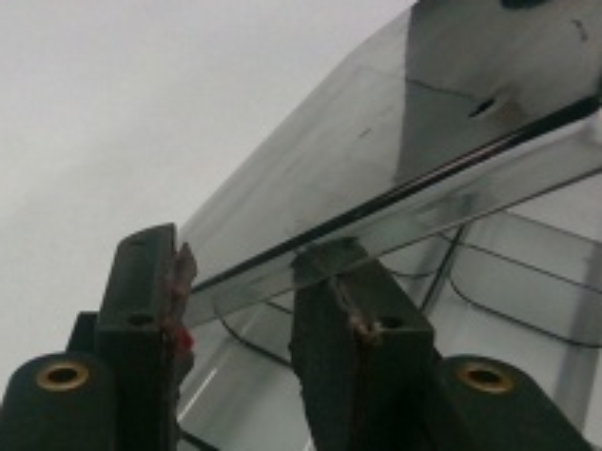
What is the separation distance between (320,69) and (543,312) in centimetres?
19.0

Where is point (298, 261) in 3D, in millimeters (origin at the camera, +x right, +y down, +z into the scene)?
(-1, 5, 90)

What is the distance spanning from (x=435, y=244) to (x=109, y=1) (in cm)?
29.3

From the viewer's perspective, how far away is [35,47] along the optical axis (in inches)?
14.15

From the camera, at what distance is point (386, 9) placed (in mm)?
431

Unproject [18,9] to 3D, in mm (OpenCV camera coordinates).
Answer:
(-189, -146, 396)

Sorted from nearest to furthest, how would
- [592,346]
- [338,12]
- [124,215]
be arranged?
[592,346] < [124,215] < [338,12]

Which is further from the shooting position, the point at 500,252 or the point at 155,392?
the point at 500,252

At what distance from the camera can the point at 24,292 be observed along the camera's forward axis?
0.708 ft

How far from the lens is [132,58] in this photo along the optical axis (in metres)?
0.36

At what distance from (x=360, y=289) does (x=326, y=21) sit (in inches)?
14.01

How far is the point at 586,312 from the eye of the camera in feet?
0.77

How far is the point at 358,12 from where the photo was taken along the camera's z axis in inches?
16.76

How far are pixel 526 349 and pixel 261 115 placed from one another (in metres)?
0.17

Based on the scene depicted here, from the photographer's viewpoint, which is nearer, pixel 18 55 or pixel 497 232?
pixel 497 232

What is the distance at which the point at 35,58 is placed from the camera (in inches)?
13.75

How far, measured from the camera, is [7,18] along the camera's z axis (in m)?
0.39

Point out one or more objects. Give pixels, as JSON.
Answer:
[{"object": "lid", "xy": [435, 104]}]
